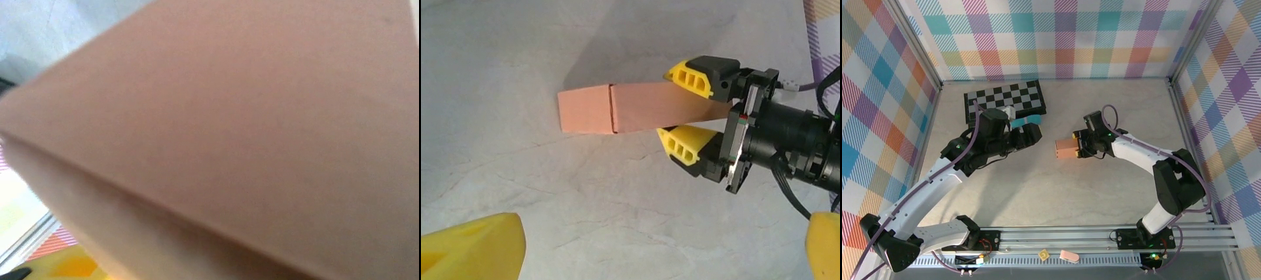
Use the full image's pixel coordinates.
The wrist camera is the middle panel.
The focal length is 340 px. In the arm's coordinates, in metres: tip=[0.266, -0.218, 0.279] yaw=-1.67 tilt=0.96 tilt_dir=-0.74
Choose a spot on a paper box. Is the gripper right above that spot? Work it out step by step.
Paper box: at (623, 109)
Going straight down, the gripper lands at: (461, 206)
Offset right in the picture ≈ 0.086 m
Offset up in the picture ≈ 0.076 m
Picture right, in the arm's axes = (cos(yaw), sin(yaw)) = (cos(-1.67), sin(-1.67)) = (-0.099, -0.995)
Picture up, in the arm's axes = (-sin(yaw), cos(yaw)) = (0.995, -0.099)
Move = offset right * picture right + offset up * picture up = 0.086 * (-0.099, -0.995) + 0.076 * (0.995, -0.099) = (0.067, -0.093) m
Goal = tip + move = (0.266, -0.218) + (0.067, -0.093) = (0.333, -0.311) m
Distance to move = sqrt(0.067^2 + (-0.093)^2) = 0.115 m
Lined up (within 0.02 m)? 0.115 >= 0.02, so no
